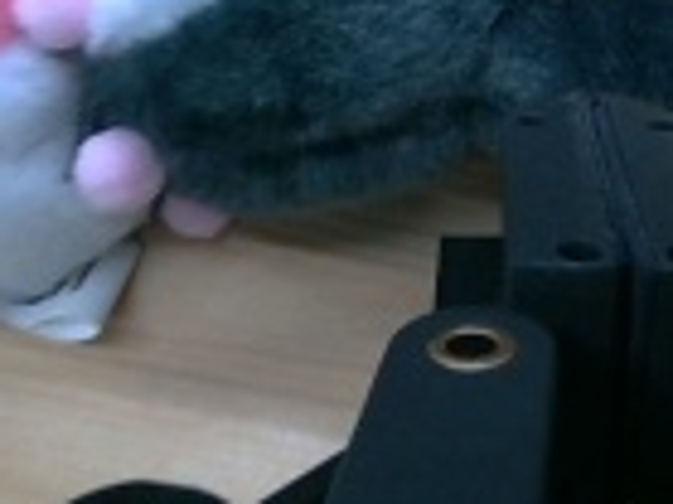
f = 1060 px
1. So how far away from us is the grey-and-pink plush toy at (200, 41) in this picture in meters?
0.118
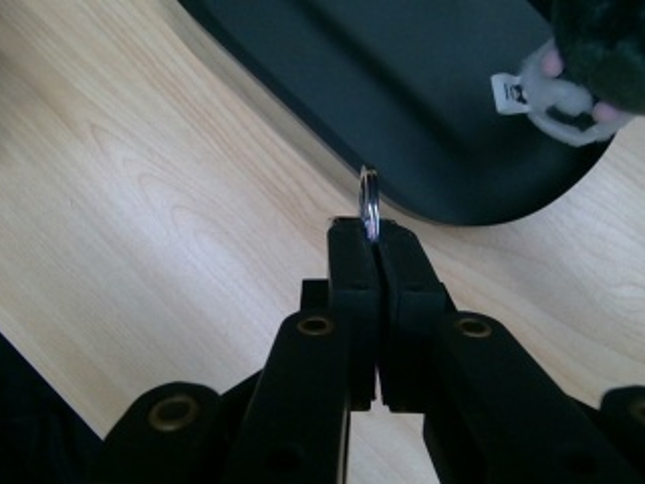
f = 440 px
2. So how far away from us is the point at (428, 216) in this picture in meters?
0.251
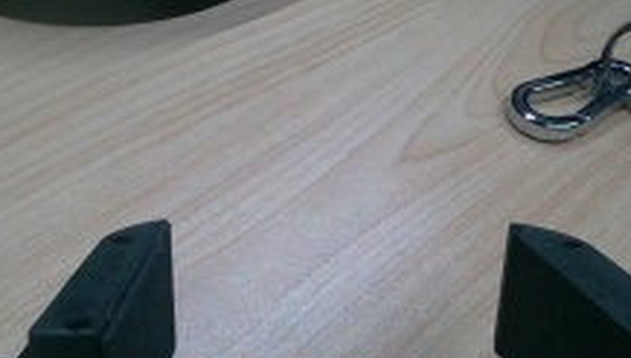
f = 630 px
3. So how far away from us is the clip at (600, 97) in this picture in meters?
0.198
